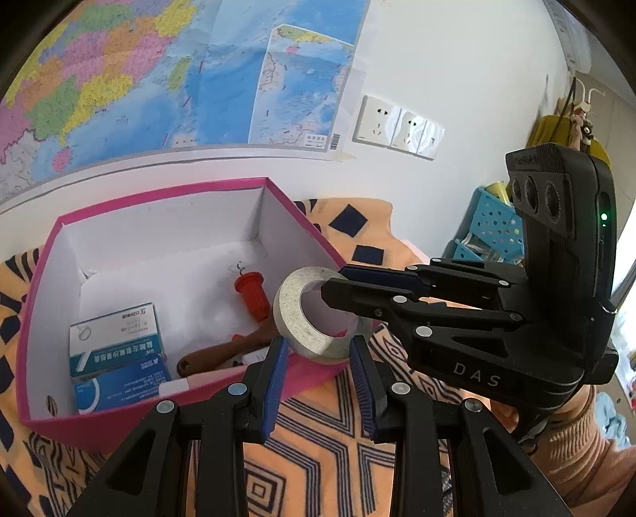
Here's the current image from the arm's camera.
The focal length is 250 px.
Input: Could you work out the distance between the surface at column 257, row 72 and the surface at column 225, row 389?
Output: 13.4 in
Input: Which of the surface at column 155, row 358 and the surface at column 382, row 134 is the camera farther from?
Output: The surface at column 382, row 134
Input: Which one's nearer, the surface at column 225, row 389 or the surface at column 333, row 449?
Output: The surface at column 225, row 389
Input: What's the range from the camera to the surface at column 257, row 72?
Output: 8.8 in
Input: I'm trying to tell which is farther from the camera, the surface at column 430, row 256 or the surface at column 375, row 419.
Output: The surface at column 430, row 256
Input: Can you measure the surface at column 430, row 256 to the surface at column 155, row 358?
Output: 32.7 in
